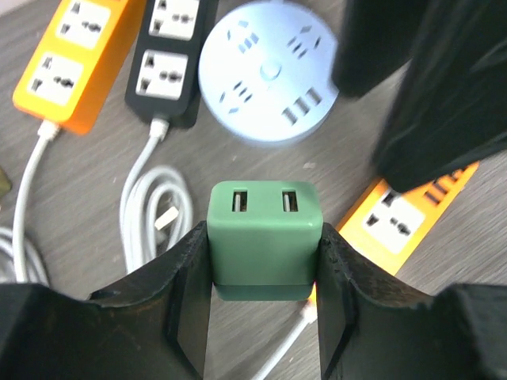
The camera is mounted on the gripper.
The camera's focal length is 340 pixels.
The true width of the green plastic USB plug at (x=264, y=214) is 3.7 cm.
Seen from the camera, the round blue socket hub lies at a depth of 25.5 cm.
The z-distance from the camera to the green plastic USB plug at (x=264, y=214) is 11.6 cm.
